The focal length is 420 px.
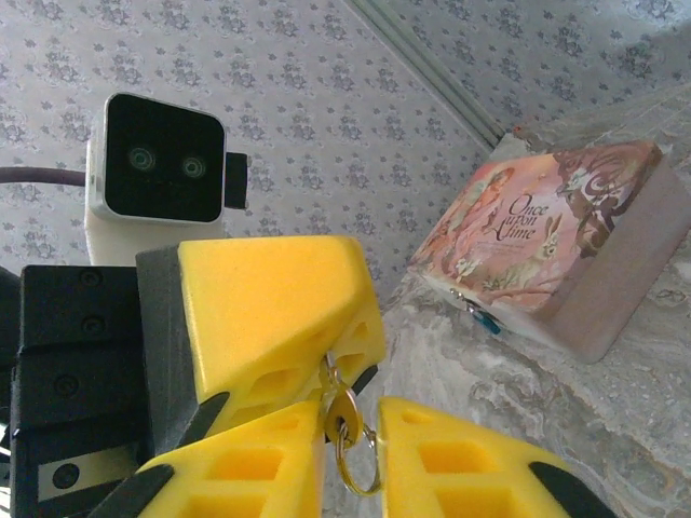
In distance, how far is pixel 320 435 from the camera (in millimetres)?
84

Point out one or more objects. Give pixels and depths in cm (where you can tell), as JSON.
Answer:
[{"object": "key ring", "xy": [357, 466]}, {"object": "small bluish fitting", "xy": [475, 313], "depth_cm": 45.2}, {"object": "small brass key", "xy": [343, 410], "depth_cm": 9.5}]

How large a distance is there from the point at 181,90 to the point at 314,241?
688mm

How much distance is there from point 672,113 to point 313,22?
550 millimetres

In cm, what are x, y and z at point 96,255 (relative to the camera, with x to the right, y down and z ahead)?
(-9.1, -0.2, 15.2)

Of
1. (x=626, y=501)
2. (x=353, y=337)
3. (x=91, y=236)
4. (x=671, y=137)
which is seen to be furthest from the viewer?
(x=671, y=137)

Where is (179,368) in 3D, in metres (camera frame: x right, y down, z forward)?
(-0.036, 0.023, 0.090)

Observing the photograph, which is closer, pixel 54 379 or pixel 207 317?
pixel 207 317

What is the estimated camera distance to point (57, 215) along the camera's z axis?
631 mm

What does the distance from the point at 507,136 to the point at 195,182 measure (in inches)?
28.42

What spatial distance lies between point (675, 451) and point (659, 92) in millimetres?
438

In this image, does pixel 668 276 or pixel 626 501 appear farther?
pixel 668 276

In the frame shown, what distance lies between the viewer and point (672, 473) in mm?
266

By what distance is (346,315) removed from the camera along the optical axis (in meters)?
0.08

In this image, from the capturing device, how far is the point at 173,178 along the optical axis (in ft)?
0.50

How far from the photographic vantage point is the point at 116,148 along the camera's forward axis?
141 mm

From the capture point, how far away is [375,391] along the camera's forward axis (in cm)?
58.9

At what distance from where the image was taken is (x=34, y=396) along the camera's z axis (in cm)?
11.0
